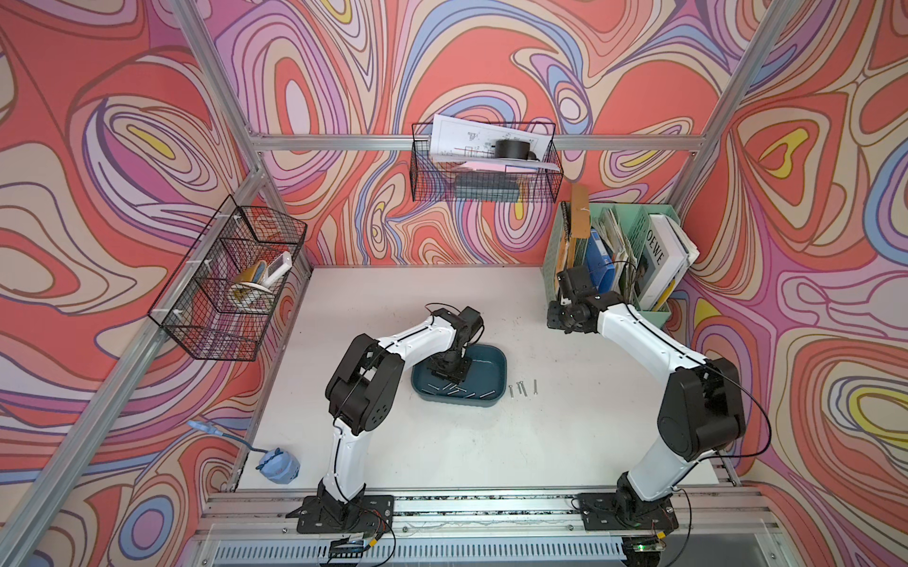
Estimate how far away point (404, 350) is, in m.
0.566
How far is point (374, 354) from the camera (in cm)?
56.5
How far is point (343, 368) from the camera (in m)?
0.546
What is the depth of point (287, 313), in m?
1.142
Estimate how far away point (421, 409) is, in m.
0.903
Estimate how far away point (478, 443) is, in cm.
84.9
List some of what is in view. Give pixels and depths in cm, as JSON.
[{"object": "white tube in left basket", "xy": [277, 268], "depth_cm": 75.9}]
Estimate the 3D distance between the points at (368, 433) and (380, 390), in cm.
7.7
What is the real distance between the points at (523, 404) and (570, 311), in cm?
31.6
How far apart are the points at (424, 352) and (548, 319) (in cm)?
35.7
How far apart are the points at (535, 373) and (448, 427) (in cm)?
28.1
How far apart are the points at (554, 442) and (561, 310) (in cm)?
33.1
